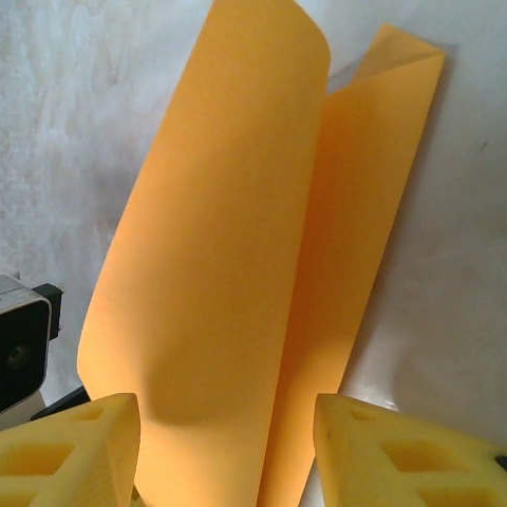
Input: how should u move the fingers to reach the paper at (188,326) (side, height, depth)
(Unit: metres)
Output: left by 0.009 m / up by 0.018 m / forward by 0.008 m
